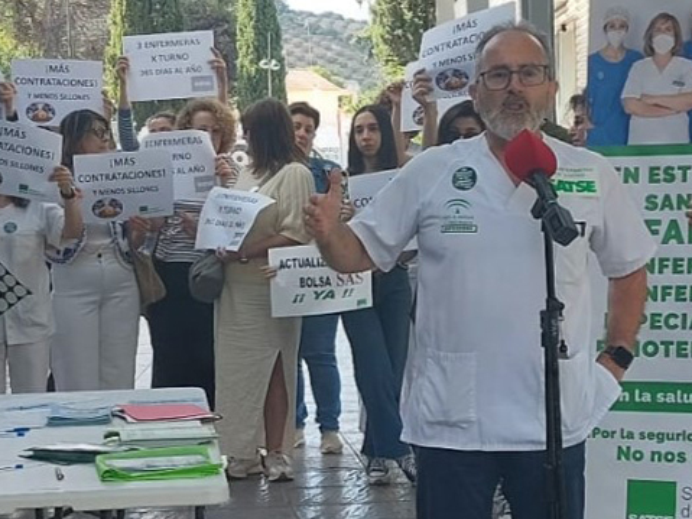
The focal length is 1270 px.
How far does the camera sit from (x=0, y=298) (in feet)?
19.6

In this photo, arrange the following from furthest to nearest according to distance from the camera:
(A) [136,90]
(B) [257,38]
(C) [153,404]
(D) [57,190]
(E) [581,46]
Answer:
(B) [257,38] → (E) [581,46] → (A) [136,90] → (D) [57,190] → (C) [153,404]

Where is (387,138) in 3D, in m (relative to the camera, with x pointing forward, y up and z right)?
(6.91, 0.66, 0.23)

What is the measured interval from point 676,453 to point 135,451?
7.97 ft

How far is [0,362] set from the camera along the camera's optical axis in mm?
6131

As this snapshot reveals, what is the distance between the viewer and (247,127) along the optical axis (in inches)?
263

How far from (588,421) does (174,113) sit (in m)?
4.94

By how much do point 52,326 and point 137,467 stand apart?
3.27 metres

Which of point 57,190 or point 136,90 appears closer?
point 57,190

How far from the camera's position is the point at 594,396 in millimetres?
3397

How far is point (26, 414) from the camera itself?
3.95m

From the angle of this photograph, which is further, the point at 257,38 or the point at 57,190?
the point at 257,38

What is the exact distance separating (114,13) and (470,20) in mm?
33680

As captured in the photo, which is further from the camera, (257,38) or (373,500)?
(257,38)

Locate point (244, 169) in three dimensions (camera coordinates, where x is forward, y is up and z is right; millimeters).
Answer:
(6719, 476, -538)

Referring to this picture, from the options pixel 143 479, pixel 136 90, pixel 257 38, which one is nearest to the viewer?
pixel 143 479

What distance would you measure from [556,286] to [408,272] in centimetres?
353

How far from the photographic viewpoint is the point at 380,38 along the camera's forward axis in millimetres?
37570

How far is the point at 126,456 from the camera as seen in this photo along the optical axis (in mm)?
3180

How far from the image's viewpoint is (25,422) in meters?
3.80

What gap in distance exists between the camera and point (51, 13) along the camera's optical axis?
44.6 meters

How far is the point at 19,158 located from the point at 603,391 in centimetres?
333

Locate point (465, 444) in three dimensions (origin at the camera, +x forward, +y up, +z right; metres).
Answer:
(3.20, -0.46, 0.30)
